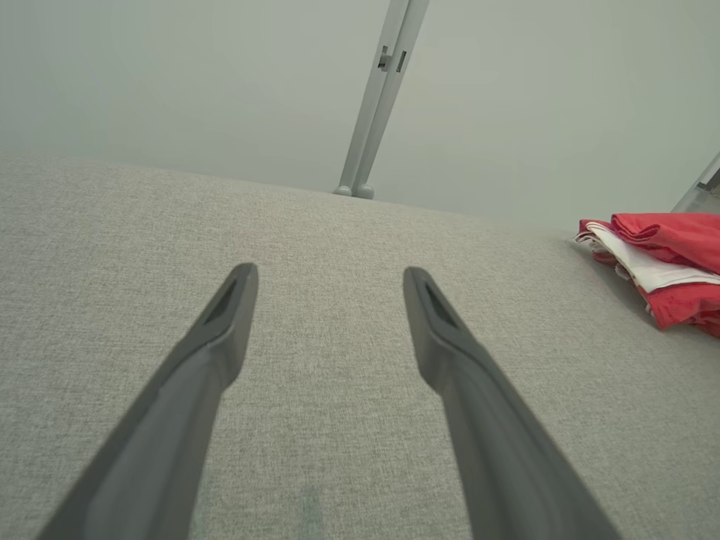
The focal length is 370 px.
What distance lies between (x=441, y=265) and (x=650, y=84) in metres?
0.80

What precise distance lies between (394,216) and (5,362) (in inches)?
13.12

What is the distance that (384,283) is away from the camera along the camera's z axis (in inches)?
11.01

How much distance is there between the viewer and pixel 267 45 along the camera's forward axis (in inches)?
21.01

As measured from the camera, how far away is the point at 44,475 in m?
0.13

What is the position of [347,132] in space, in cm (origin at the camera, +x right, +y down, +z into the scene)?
(-2.1, -24.9, 65.6)

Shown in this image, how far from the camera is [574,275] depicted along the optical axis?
0.40 metres

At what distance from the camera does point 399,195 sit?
791mm

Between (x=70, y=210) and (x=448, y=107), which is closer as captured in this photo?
(x=70, y=210)

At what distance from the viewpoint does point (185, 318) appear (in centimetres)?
19.9

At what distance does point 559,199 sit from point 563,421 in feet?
2.71

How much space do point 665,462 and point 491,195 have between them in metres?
0.70

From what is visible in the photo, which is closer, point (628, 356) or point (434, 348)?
point (434, 348)

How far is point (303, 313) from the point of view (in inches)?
9.04

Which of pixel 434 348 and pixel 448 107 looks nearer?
pixel 434 348

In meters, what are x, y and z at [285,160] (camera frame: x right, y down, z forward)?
(-0.135, -0.201, 0.658)

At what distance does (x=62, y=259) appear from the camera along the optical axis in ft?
0.67
